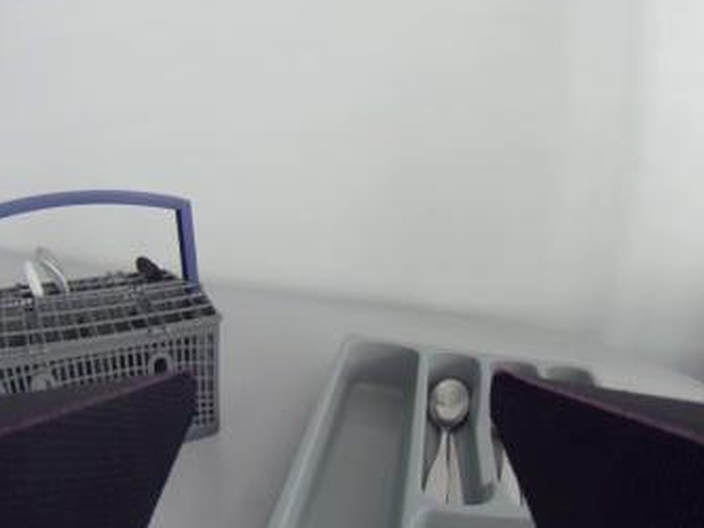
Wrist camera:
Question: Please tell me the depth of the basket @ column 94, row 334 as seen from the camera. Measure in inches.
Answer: 12.8 inches

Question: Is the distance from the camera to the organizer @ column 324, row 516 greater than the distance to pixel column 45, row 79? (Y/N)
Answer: N

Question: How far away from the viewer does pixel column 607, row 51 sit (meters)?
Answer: 0.660 meters

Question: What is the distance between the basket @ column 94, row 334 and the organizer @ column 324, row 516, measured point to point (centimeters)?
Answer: 22.2 centimeters

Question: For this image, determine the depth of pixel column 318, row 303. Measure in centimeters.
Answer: 77.7 centimeters

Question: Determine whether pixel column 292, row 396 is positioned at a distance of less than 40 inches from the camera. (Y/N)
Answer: Y

